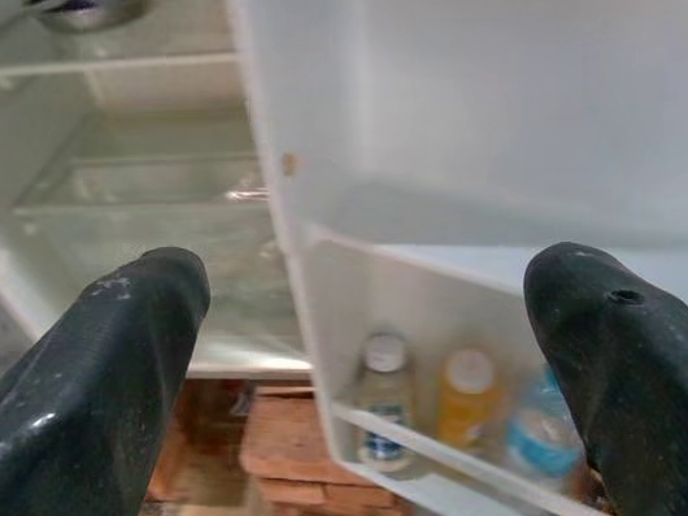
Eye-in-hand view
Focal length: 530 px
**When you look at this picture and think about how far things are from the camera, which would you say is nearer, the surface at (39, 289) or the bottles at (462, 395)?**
the bottles at (462, 395)

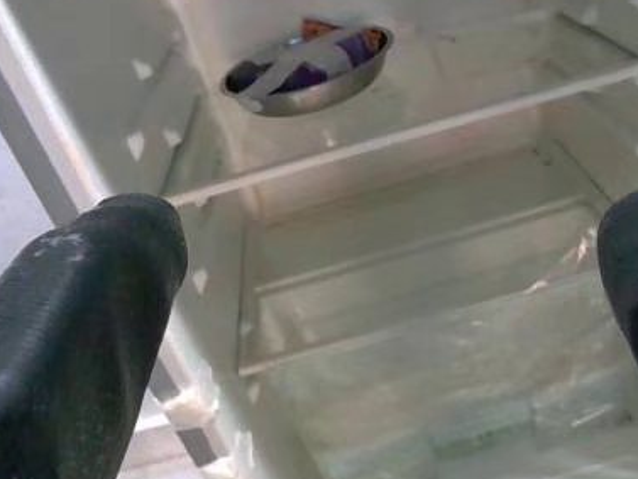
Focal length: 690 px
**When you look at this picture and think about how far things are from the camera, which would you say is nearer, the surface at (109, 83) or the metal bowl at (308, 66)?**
the surface at (109, 83)

